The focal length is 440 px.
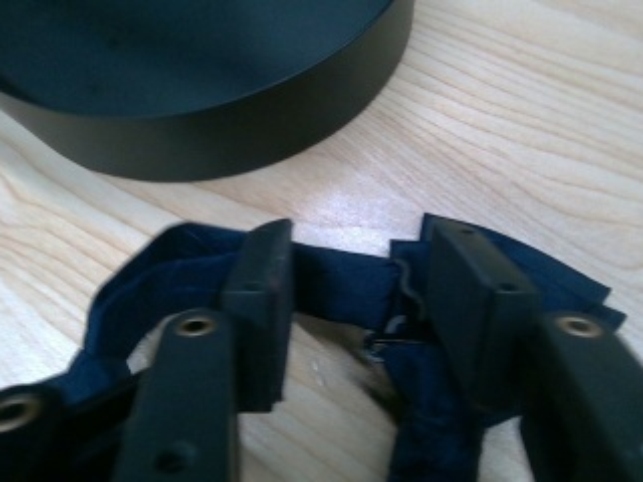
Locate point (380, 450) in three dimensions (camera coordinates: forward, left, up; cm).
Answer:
(9.9, -1.3, -4.8)

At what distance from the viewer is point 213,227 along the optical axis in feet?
0.377

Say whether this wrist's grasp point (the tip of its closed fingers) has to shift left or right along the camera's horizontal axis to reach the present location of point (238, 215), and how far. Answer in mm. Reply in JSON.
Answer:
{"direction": "left", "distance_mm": 34}

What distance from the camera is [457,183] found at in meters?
0.126

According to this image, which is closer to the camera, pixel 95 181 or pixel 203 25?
pixel 95 181

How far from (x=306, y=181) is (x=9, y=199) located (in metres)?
0.092

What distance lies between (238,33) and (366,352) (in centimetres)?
12.1

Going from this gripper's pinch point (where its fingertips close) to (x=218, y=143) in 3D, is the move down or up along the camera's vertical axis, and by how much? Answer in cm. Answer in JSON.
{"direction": "up", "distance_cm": 3.2}

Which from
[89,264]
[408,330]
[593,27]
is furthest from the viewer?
[593,27]

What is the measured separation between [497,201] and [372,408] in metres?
0.066

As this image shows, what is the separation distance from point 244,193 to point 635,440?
0.352ft

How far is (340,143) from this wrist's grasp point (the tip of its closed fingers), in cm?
4.3

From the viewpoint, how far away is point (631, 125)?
0.430 ft

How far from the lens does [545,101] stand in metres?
0.137

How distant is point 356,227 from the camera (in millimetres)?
123

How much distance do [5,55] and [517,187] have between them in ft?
0.603

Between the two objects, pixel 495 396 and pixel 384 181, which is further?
pixel 384 181

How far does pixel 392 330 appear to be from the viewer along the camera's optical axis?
0.305 ft

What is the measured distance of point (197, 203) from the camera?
0.129 m

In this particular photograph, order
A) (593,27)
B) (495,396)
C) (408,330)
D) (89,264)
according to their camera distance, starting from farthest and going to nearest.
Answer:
(593,27) > (89,264) > (408,330) > (495,396)

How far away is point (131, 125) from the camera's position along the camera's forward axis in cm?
10.7

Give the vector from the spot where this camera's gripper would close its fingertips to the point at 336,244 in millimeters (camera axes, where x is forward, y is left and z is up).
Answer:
(8, 6, 6)

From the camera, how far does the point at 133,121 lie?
0.105 m

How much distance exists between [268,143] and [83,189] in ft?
0.198

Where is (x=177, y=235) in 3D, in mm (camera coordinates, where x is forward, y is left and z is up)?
(106, 35, 1)

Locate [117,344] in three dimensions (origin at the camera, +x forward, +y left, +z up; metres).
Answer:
(0.096, 0.045, -0.023)

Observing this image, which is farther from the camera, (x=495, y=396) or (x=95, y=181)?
(x=95, y=181)
